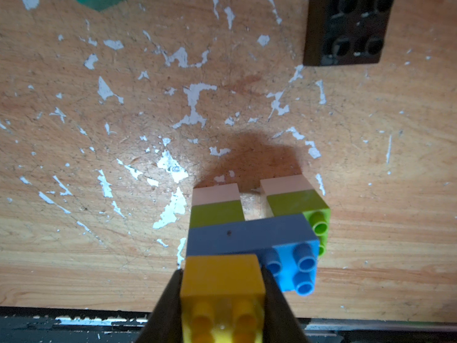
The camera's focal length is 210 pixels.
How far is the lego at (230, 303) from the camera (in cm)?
7.4
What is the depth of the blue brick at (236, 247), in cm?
9.9
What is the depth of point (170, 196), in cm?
14.9
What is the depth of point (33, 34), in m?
0.11
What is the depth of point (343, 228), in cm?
17.2
